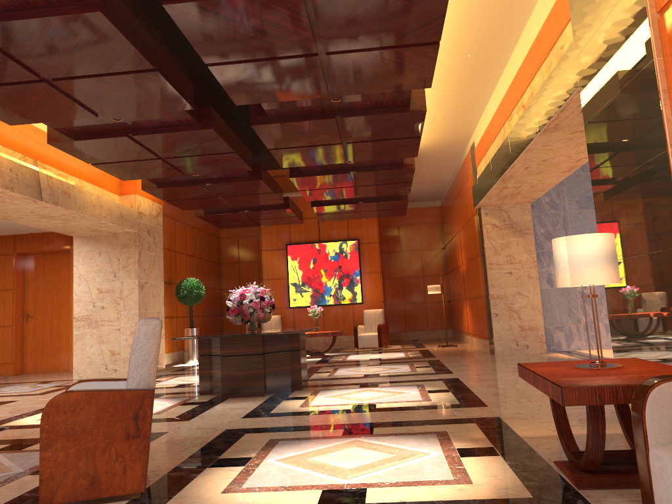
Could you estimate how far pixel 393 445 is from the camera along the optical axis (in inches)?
157

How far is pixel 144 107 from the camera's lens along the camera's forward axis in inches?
252

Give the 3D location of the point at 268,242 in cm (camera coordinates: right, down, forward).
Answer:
(-186, 38, 1595)

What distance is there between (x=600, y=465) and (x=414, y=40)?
3.68m

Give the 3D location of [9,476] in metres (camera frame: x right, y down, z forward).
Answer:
(-2.13, 1.62, 3.80)

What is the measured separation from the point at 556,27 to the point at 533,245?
5.63 metres

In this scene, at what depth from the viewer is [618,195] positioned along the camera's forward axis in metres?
4.37

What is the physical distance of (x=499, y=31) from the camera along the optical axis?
7.04m

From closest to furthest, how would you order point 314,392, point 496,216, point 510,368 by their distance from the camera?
point 314,392 < point 510,368 < point 496,216

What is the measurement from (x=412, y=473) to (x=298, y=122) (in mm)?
4819

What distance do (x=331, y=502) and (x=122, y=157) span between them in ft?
21.5

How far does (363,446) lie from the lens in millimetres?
4020

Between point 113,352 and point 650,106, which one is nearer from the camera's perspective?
point 650,106

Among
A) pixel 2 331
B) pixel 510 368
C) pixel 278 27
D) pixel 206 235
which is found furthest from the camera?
pixel 206 235

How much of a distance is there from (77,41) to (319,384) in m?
5.06

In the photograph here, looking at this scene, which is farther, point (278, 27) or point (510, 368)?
point (510, 368)

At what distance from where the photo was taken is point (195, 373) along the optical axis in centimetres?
1049

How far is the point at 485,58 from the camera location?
7788mm

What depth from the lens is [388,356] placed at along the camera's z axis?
38.4ft

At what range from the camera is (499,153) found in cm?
849

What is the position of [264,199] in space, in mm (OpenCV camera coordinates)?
(-1442, -585, 11773)

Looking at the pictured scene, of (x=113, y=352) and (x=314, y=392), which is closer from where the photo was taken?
(x=314, y=392)

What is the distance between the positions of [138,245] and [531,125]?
25.9ft
